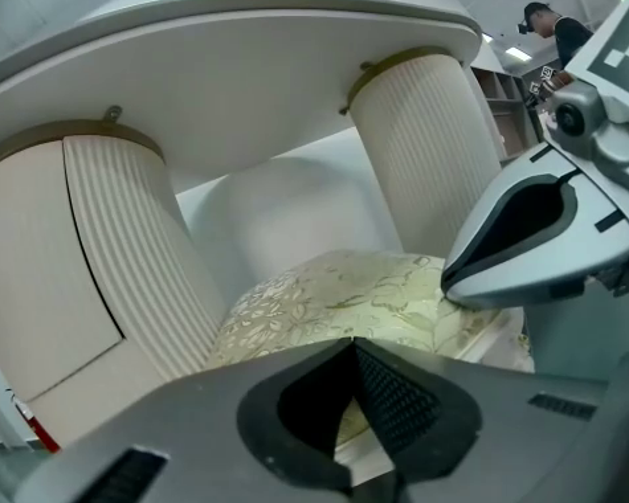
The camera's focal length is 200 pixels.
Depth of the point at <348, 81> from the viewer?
approx. 320mm
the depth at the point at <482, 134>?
approx. 268mm
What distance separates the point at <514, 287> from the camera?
approx. 64mm
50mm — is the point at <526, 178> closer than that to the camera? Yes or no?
no
